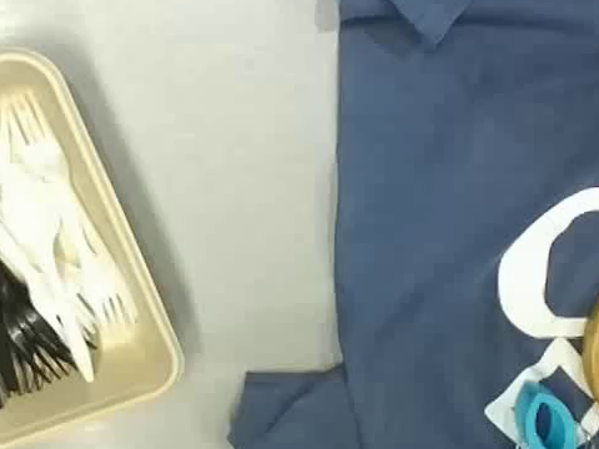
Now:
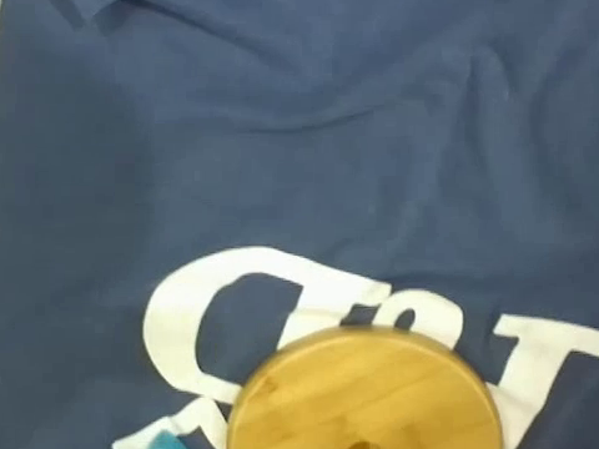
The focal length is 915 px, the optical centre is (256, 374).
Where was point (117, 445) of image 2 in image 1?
[489, 408]
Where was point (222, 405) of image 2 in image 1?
[574, 340]
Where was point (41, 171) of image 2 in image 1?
[394, 190]
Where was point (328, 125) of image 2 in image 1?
out of view
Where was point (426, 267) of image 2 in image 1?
out of view
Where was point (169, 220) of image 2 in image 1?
[504, 194]
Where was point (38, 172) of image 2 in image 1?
[391, 192]
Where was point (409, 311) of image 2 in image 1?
out of view
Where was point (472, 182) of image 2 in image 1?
out of view
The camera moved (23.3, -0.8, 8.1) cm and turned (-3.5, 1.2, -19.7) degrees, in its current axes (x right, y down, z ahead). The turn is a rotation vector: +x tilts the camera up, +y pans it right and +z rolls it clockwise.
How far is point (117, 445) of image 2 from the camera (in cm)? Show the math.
Match in image 1: (489, 408)
Lens distortion: small
Without the rotation = (489, 408) rotated by (3.5, -1.2, 19.7) degrees = (453, 426)
Shift in x = 453 - 117 = 336 px
Pixels from centre = 453 - 256 = 197 px
Depth = (focal length * move right - pixels from centre * move ahead) / shift = (915 * 23.3 - 197 * 8.1) / 336 = (21319.5 - 1595.7) / 336 = 19723.8 / 336 = 58.7 cm
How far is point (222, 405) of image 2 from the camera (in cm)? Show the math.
Match in image 1: (574, 340)
Lens distortion: small
Without the rotation = (574, 340) rotated by (3.5, -1.2, 19.7) degrees = (556, 391)
Shift in x = 556 - 222 = 334 px
Pixels from centre = 556 - 256 = 300 px
Depth = (focal length * move right - pixels from centre * move ahead) / shift = (915 * 23.3 - 300 * 8.1) / 334 = (21319.5 - 2430) / 334 = 18889.5 / 334 = 56.6 cm
